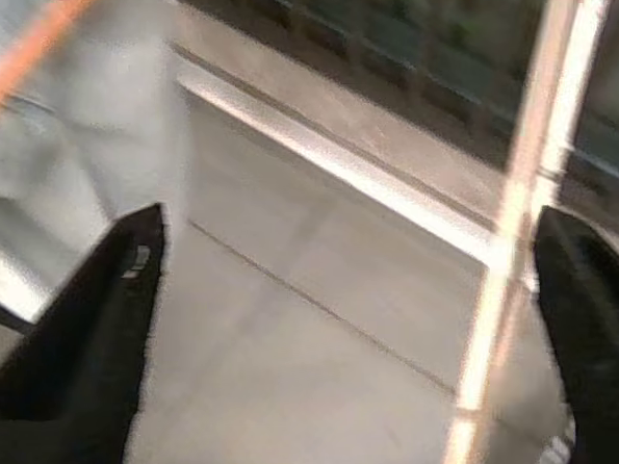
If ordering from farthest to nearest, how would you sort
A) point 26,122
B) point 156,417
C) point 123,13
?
point 156,417 > point 123,13 > point 26,122

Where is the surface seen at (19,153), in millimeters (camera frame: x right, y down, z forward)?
(-208, -56, 481)

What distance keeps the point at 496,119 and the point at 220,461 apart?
0.835 m

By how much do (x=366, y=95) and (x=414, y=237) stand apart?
35.6cm

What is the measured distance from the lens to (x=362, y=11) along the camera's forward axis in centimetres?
115.7

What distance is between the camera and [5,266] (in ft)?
1.910

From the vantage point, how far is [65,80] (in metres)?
0.645

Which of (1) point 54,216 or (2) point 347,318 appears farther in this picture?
(2) point 347,318

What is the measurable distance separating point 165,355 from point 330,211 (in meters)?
0.476

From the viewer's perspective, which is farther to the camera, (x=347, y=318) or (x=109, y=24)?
(x=347, y=318)

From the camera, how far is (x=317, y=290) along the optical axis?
1460 millimetres

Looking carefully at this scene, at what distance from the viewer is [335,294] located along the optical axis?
1.454 meters

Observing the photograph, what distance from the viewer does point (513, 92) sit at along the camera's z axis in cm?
109.7

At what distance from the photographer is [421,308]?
1434mm

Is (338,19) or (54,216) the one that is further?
(338,19)

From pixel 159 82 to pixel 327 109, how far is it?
586 millimetres

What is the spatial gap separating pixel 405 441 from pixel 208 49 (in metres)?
0.880

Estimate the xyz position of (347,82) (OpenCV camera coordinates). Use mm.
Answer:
(71, -285, 1308)

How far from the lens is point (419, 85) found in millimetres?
1210

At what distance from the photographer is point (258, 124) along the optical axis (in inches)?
60.12

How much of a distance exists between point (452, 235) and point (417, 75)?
14.46 inches

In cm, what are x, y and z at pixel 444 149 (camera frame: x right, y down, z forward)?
(24.7, -15.3, 126.6)

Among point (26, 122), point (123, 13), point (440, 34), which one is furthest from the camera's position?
point (440, 34)
